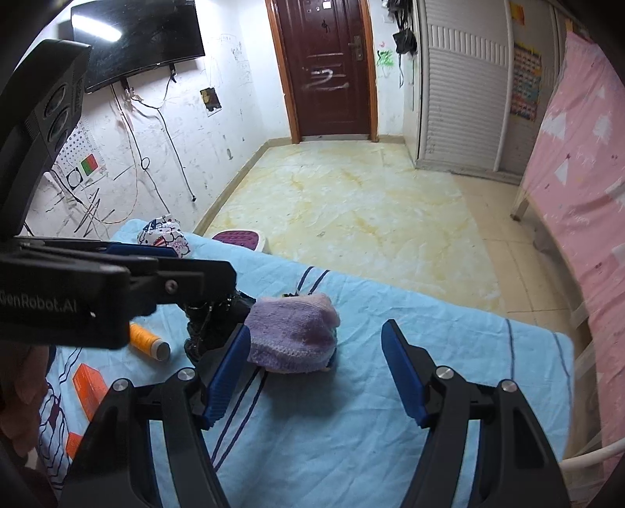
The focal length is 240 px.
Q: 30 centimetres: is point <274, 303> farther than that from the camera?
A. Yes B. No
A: B.
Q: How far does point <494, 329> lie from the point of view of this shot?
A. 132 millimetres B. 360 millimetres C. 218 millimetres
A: A.
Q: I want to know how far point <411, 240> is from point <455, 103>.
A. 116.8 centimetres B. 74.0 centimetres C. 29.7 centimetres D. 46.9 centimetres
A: A.
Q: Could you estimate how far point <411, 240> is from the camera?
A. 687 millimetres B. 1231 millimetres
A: B.
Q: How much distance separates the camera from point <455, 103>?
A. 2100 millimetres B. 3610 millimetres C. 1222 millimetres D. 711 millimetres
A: C.
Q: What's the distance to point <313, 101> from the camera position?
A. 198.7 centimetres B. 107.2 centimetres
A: A.
